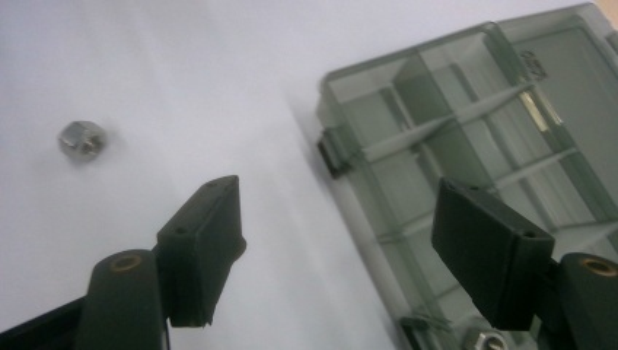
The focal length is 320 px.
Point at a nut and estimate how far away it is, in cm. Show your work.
Position in the image: (82, 137)
Edge pixels: (71, 156), (93, 123)
Span in pixels = √((93 − 71)² + (156 − 123)²) = 40 px
Actual span ≈ 2.2 cm
Depth = focal length × actual span / span in pixels = 320 × 2.2 / 40 = 17.6 cm
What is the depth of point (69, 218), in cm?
17.9
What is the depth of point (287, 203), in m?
0.198
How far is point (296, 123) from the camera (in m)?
0.213
